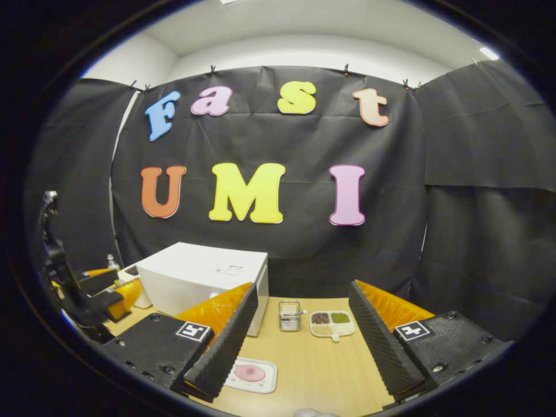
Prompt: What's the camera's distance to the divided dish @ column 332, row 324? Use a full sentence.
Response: From where the picture was taken, the divided dish @ column 332, row 324 is about 516 mm away.

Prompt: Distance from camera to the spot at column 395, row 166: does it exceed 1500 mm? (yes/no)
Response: no

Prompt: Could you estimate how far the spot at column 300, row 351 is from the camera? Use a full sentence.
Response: The spot at column 300, row 351 sits 400 mm from the camera.

